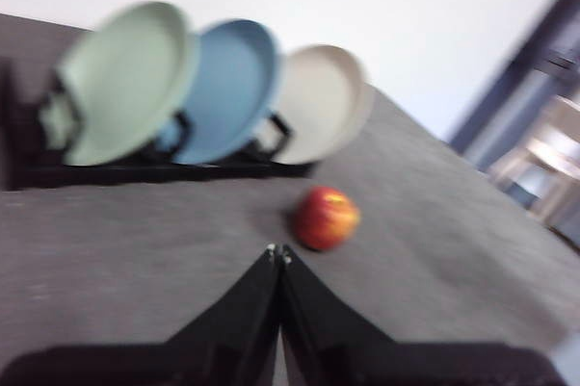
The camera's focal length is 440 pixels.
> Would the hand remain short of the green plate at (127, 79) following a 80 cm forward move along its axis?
No.
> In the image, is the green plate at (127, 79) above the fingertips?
Yes.
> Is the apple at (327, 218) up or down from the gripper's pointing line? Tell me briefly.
Shift down.
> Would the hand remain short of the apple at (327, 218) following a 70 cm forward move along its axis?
No.
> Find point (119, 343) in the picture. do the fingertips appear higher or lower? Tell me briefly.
In the picture, the fingertips appear higher than point (119, 343).
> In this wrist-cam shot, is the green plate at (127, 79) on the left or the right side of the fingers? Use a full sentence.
The green plate at (127, 79) is positioned to the gripper's left.
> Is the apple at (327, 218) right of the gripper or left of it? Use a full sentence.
From the hand's current position, the apple at (327, 218) is to the right.
